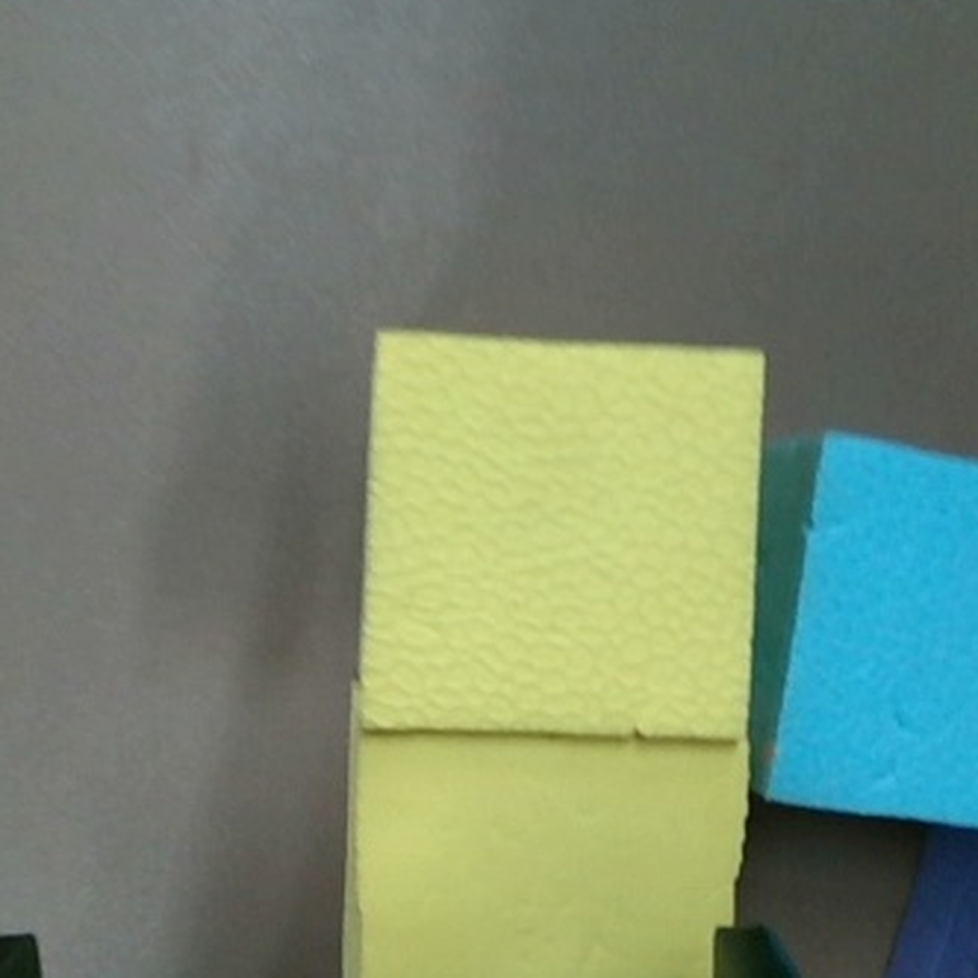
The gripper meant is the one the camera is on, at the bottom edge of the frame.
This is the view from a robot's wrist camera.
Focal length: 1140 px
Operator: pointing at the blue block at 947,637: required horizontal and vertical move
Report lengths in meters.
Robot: right by 0.087 m, up by 0.041 m
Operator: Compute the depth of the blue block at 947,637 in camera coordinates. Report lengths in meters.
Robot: 0.175 m
